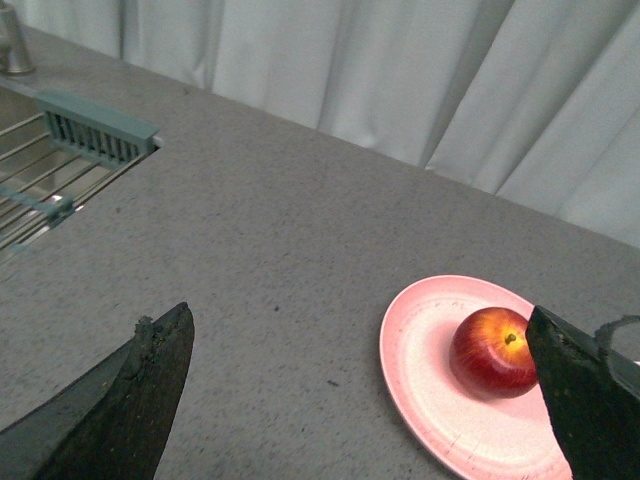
Input: If I wanted my jaws lined up with the apple at (490,355), how far would I slide sideways? Roughly is fine.
Output: right: 14 centimeters
Input: After a 8 centimeters push forward along its pointing axis, is the end effector still shy of the apple at (490,355)?
Output: yep
